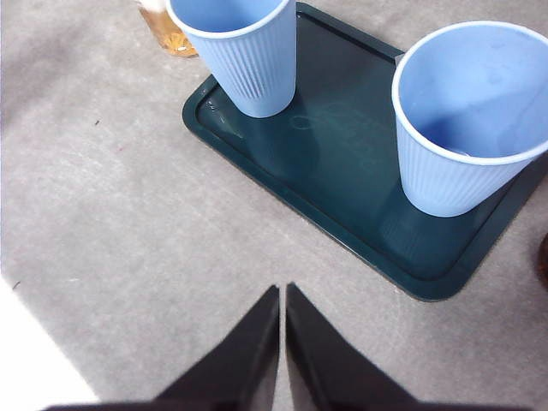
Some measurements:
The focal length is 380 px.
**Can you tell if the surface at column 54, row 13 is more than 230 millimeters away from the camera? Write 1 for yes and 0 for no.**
1

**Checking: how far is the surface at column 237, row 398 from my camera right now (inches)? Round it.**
The camera is 3 inches from the surface at column 237, row 398.

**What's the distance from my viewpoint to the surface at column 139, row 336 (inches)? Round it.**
Its depth is about 11 inches.

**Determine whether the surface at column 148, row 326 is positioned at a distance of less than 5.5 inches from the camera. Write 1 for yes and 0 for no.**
0

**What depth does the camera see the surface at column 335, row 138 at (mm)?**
I'd estimate 315 millimeters.

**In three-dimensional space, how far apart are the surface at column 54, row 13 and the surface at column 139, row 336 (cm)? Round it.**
Approximately 38 centimeters.

